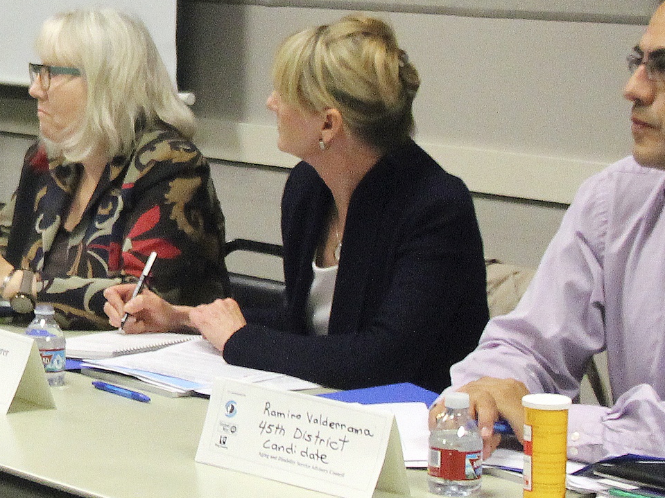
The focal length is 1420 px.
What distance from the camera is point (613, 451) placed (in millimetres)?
1750

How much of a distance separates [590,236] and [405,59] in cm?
48

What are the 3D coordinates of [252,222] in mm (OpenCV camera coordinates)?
(-244, -80, 4306)

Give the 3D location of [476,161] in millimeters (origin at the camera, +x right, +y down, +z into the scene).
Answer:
(376, -230, 3755)

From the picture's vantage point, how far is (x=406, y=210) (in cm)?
232

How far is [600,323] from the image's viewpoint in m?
2.13

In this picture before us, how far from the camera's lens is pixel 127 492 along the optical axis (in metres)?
1.56

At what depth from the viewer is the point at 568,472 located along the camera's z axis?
5.62ft

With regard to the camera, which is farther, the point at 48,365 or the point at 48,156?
the point at 48,156

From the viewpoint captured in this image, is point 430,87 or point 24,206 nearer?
point 24,206

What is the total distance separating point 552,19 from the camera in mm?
3600

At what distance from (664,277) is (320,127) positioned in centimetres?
65

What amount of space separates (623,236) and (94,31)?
3.87 feet

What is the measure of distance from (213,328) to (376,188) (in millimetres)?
360

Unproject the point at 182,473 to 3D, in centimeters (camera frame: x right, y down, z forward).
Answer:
(-18, 26, 165)

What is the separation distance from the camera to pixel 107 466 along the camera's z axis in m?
1.67

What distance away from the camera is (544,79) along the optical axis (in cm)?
363

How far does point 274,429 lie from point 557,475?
34 cm

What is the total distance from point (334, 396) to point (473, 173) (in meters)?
1.82

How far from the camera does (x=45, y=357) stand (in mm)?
2099

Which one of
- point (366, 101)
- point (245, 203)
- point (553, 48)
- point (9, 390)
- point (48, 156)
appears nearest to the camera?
point (9, 390)

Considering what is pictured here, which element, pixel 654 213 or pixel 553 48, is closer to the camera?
pixel 654 213

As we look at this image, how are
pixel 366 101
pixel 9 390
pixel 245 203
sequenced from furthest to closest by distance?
pixel 245 203 > pixel 366 101 > pixel 9 390
